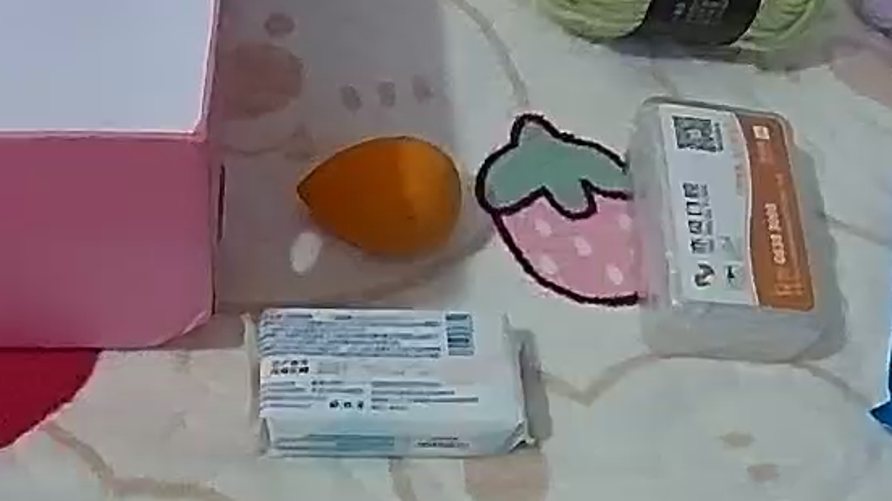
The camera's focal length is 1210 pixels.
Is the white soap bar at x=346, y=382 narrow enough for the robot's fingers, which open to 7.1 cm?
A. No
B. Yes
B
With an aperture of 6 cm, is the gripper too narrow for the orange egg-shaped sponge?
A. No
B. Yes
A
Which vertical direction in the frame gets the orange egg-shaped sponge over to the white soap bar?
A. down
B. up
A
